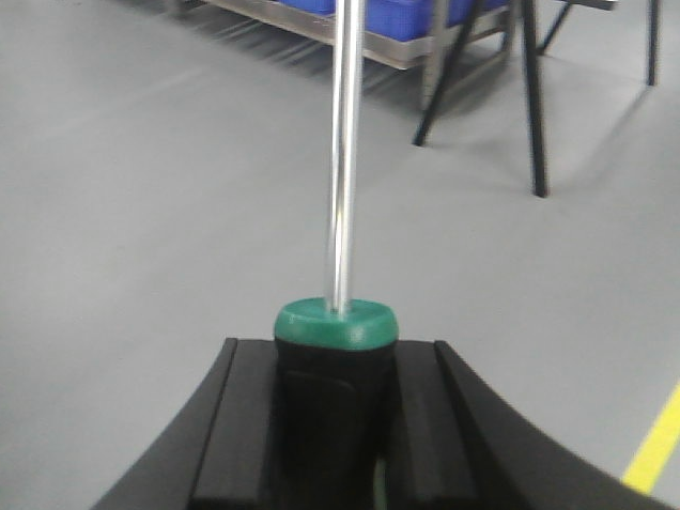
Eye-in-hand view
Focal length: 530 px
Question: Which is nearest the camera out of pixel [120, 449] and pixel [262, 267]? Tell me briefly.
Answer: Pixel [120, 449] is nearer.

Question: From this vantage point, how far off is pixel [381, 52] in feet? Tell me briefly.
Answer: About 6.9 ft from the camera.

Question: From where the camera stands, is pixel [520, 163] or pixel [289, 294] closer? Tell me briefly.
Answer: Closer: pixel [289, 294]

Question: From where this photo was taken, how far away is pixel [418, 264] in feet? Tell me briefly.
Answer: It's roughly 5.5 ft from the lens.

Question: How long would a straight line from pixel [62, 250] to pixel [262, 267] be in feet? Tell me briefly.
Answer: I get 2.3 ft.

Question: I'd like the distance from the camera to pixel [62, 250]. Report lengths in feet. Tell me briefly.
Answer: 6.0 ft from the camera.

